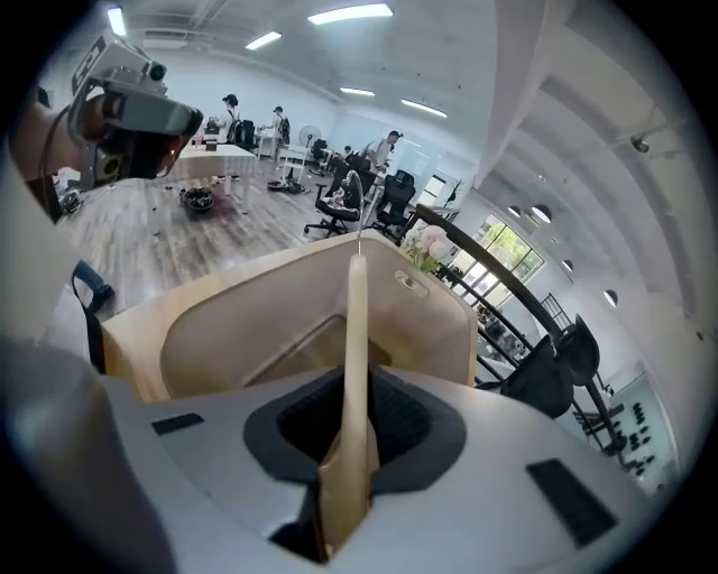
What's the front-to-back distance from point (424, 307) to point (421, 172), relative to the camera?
391 centimetres
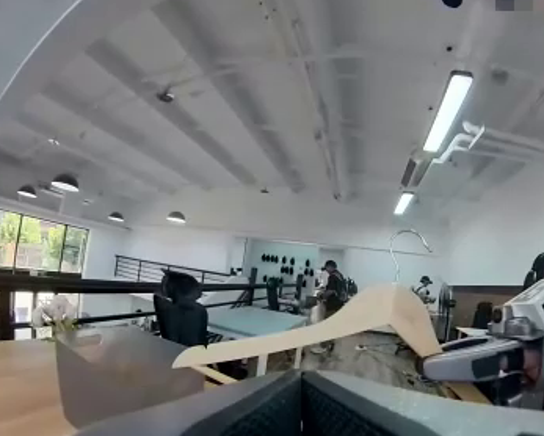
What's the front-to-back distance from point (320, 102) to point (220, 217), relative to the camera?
324 centimetres
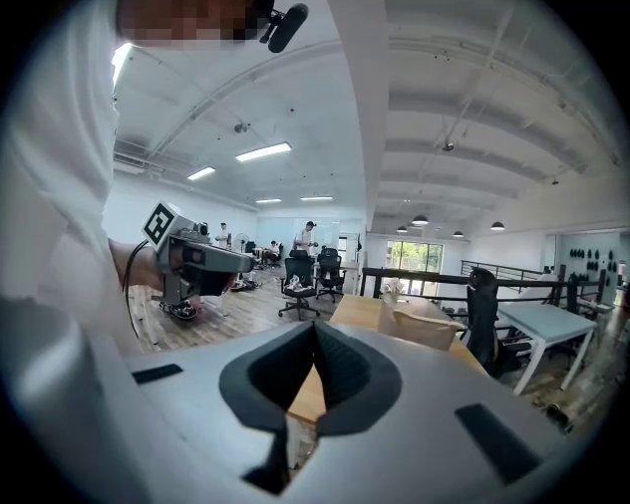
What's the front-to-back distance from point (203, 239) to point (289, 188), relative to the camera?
586 centimetres
